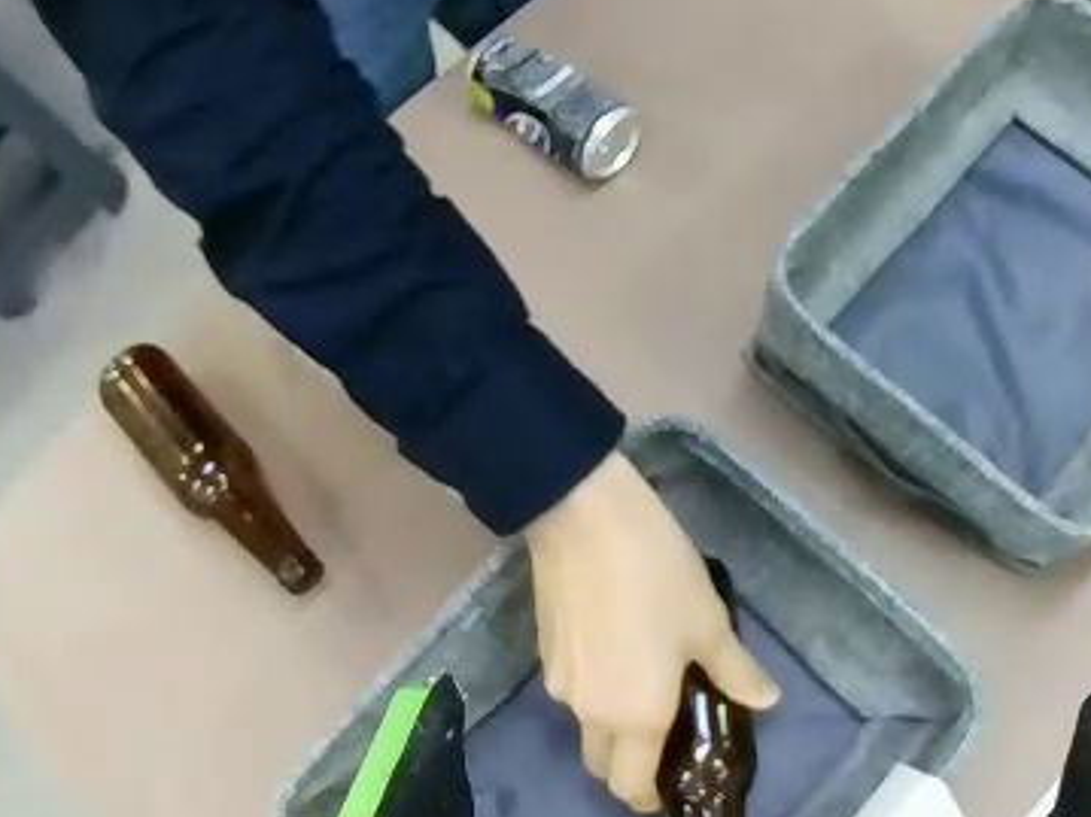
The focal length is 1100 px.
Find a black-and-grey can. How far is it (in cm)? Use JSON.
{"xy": [539, 95], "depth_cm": 67.3}
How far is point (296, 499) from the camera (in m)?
0.639
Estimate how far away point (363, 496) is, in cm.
63.8
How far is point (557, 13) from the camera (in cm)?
74.9
